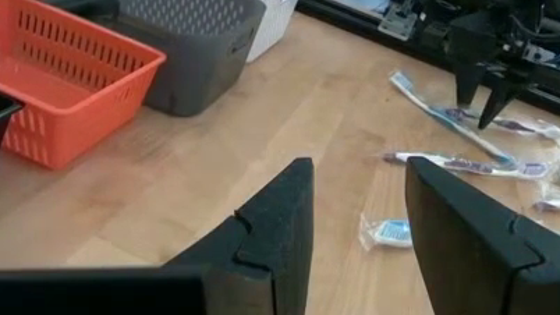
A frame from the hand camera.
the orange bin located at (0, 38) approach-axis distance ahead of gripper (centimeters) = 26
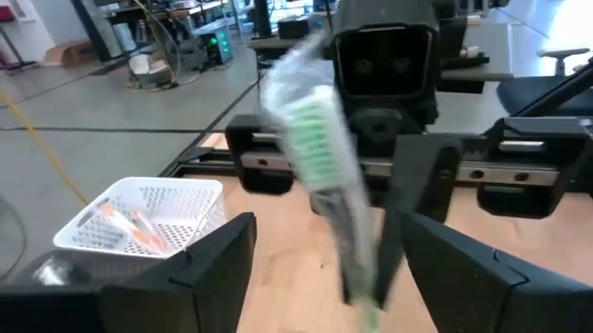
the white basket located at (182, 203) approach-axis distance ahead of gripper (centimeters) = 35
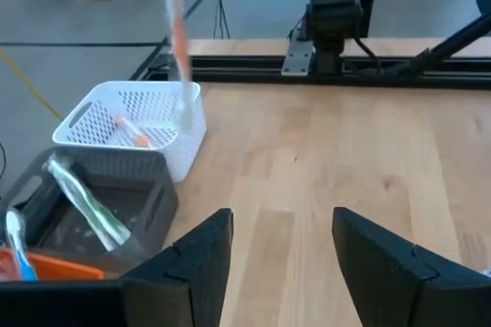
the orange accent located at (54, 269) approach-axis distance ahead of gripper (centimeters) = 16
